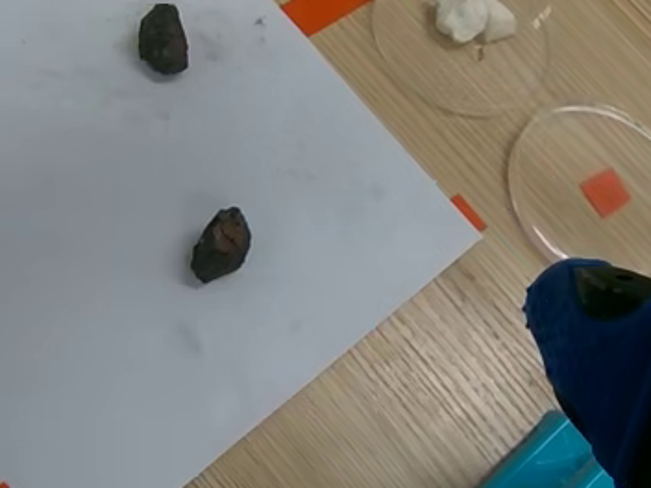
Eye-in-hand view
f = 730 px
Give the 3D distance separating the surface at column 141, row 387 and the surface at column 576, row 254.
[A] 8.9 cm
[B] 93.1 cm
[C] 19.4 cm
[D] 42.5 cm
C
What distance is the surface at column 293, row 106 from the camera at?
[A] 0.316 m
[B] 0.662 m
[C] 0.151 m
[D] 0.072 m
A
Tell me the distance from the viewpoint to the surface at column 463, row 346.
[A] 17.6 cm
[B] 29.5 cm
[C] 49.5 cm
B
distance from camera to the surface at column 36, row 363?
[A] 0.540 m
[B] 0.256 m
B
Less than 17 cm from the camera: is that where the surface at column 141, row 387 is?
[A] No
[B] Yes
A
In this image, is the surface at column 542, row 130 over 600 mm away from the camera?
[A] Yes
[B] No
B
